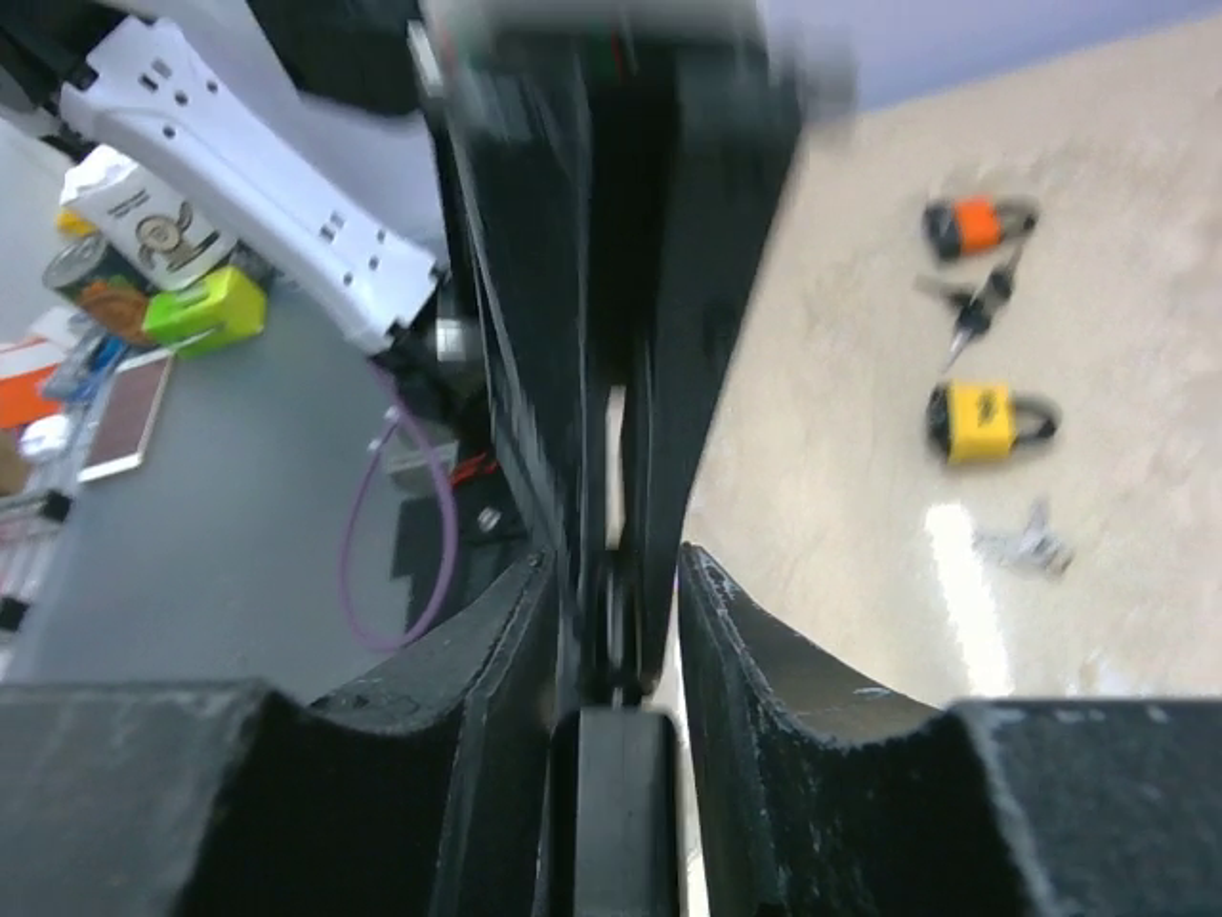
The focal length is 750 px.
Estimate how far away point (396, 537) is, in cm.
57.0
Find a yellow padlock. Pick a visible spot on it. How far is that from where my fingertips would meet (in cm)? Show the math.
Where the fingertips would meet: pixel (619, 560), depth ≈ 14.9 cm
Yellow padlock: pixel (974, 419), depth ≈ 44.2 cm
Forward = object depth - fingertip depth = 44.2 - 14.9 = 29.3 cm
Right of the fingertips ≈ 20.7 cm
Down from the fingertips ≈ -4.8 cm
Straight-line distance = sqrt(forward^2 + right^2 + down^2) = sqrt(29.3^2 + 20.7^2 + (-4.8)^2) = 36.2 cm
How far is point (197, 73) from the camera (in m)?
0.387
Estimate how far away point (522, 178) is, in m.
0.126
